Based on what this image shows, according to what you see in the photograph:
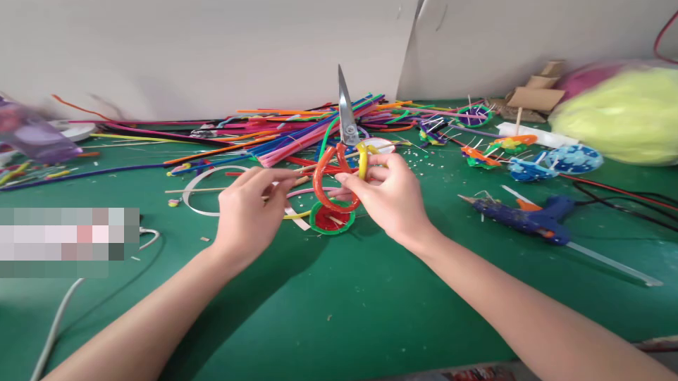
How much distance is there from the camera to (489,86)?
0.547m

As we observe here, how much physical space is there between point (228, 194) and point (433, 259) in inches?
7.86

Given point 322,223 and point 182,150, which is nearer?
point 322,223

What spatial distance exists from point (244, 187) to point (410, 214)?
0.155 metres

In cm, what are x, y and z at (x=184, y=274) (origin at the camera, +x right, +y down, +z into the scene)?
(-13.5, 9.7, 20.2)

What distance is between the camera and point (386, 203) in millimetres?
209

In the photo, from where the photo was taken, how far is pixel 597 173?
446 millimetres

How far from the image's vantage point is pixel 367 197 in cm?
21.9

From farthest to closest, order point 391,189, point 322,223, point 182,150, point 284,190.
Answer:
point 182,150 > point 322,223 > point 284,190 > point 391,189

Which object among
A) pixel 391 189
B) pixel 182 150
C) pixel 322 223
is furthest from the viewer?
pixel 182 150

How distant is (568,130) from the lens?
0.420m

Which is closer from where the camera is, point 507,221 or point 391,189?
point 391,189

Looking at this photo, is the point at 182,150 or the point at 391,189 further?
the point at 182,150

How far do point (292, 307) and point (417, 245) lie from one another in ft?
0.480

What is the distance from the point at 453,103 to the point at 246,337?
0.815 meters

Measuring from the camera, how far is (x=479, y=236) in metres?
0.290

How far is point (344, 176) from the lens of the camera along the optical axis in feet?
0.809

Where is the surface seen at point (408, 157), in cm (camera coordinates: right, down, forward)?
(12.8, -8.2, 42.0)

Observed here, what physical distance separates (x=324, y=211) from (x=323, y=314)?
14.3cm

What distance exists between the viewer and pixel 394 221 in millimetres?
206

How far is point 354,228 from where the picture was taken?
0.983 feet

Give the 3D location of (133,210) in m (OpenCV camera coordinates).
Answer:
(-0.291, 0.037, 0.324)

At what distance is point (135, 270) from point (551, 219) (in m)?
0.504
